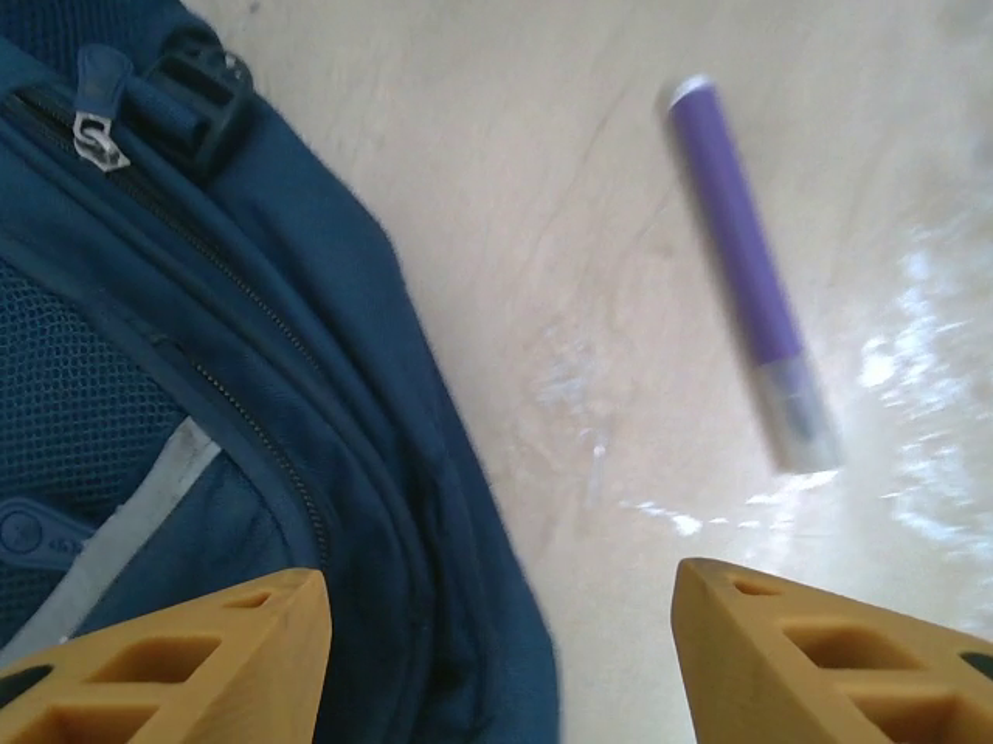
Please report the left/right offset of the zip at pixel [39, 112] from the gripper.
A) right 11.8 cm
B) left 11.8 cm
B

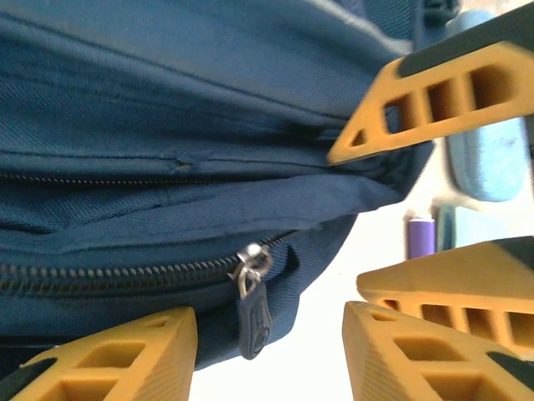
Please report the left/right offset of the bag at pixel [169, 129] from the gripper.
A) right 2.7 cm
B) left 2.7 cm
B

